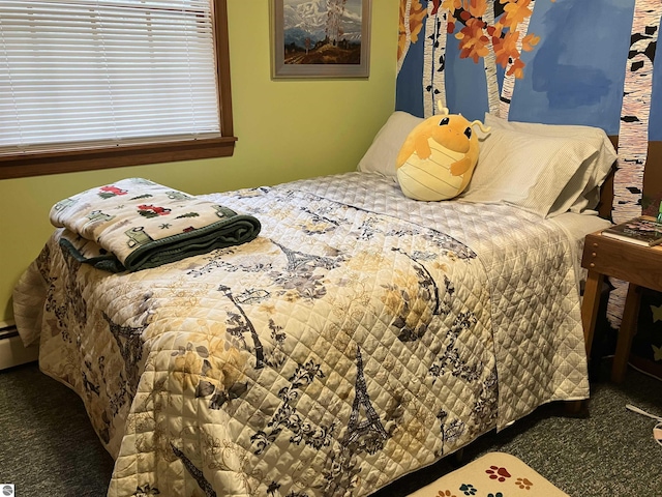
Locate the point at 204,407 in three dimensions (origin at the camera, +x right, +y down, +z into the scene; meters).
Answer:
(-0.27, 0.34, 1.15)

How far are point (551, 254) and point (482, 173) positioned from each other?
1.78ft

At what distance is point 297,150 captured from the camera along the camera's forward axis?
113 inches

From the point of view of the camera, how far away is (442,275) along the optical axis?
62.9 inches

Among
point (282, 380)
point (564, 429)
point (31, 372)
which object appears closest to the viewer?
point (282, 380)

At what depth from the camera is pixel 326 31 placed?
2.78 meters

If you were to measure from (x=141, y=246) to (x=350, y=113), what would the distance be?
1770 mm

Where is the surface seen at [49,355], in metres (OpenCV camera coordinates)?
(-1.09, 0.41, 2.06)

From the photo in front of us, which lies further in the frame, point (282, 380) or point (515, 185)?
point (515, 185)

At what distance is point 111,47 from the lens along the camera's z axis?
2.25m

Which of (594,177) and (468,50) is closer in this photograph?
(594,177)

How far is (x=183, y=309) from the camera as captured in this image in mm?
1306

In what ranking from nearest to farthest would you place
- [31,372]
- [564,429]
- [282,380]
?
[282,380] → [564,429] → [31,372]

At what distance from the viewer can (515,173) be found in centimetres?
215

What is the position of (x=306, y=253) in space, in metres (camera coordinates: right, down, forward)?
(-0.08, 0.01, 1.67)

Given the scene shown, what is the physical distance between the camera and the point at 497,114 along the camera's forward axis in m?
2.59

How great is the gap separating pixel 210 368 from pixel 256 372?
0.11 metres

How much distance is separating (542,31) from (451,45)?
1.72 ft

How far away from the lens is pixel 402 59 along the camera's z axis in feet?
9.96

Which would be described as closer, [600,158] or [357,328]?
[357,328]

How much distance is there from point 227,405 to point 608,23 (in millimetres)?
2015

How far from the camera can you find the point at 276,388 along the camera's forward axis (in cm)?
126

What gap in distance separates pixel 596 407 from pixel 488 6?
182 centimetres
